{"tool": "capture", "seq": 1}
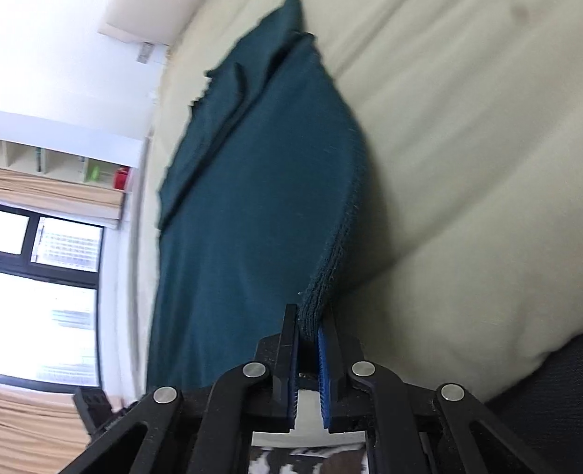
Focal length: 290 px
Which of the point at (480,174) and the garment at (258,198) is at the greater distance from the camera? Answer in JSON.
{"result": "garment at (258,198)"}
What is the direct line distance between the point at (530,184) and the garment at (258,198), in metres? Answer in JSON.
{"result_m": 0.238}
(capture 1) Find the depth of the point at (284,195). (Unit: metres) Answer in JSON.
{"result_m": 0.256}
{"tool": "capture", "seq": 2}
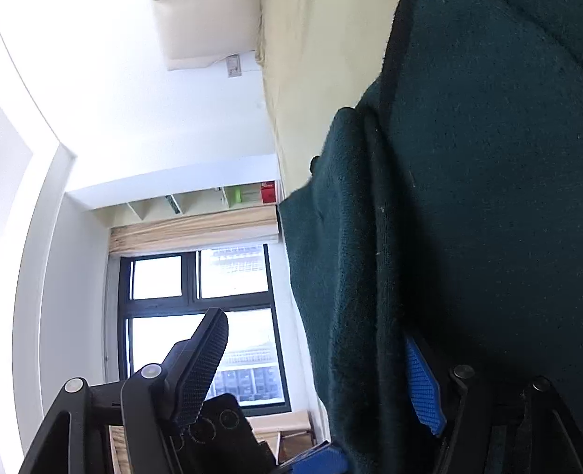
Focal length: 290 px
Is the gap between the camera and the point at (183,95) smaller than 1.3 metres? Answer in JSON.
{"result": false}
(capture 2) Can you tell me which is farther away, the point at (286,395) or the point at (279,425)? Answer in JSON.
{"result": "point at (286,395)"}
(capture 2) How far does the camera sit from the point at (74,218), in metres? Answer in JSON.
{"result_m": 2.117}
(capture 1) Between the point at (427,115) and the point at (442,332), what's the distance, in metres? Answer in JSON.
{"result_m": 0.128}
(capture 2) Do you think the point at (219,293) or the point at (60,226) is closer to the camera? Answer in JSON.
{"result": "point at (60,226)"}
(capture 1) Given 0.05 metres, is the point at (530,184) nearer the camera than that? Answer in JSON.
{"result": false}
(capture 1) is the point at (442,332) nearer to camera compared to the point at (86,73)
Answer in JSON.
{"result": true}
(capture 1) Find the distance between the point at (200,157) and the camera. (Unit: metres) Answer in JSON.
{"result_m": 0.440}
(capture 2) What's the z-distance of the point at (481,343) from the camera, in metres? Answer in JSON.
{"result_m": 0.082}
